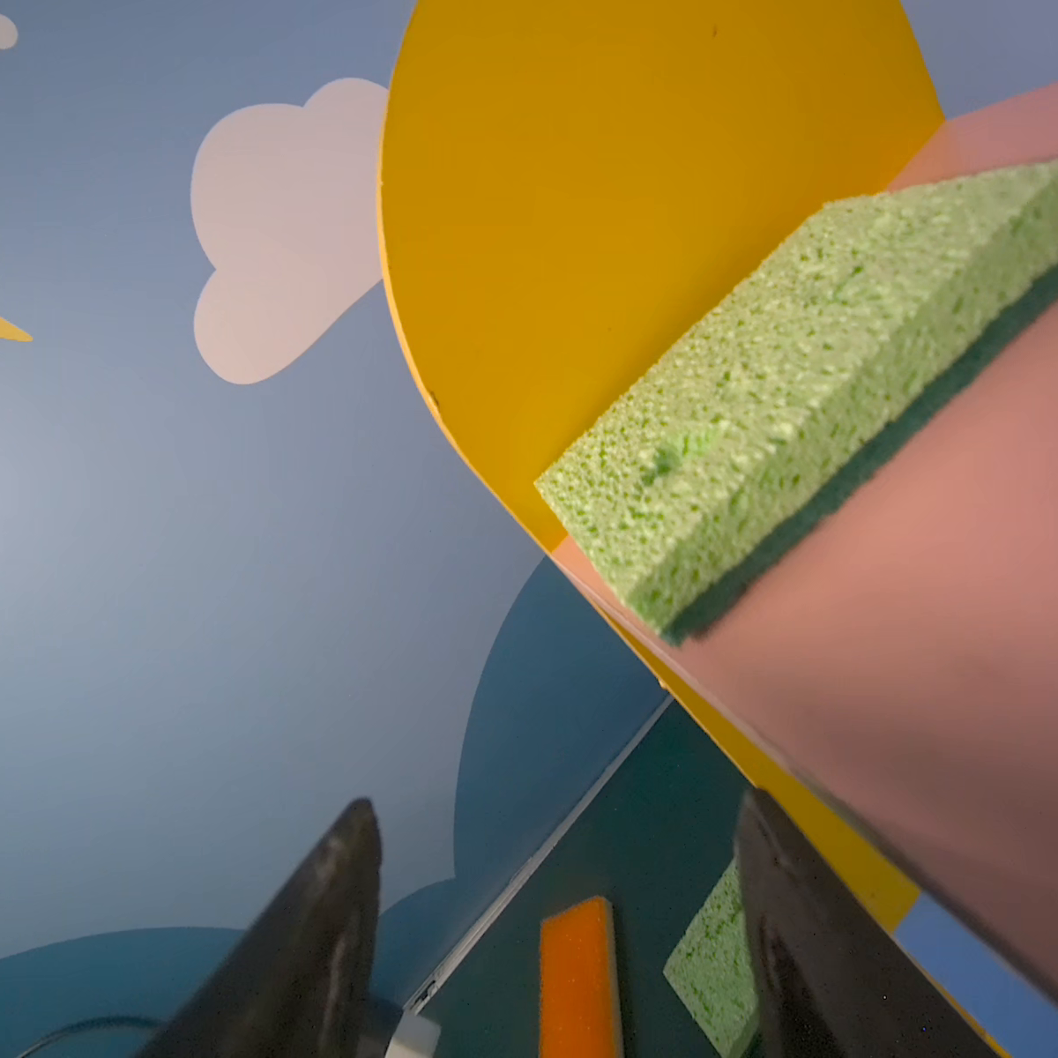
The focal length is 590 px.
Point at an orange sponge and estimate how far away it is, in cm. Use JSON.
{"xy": [579, 964], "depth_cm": 51.5}
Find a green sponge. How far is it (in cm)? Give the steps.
Position in the image: (885, 288)
Edge pixels: (594, 566), (1035, 165)
Span in the image = √((1035 - 594)² + (566 - 165)²) = 596 px
True span ≈ 11.1 cm
Depth = focal length · true span / span in the image = 590 · 11.1 / 596 = 11.0 cm
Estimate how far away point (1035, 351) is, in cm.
11.1
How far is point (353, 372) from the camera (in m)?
0.55
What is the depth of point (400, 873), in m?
0.66
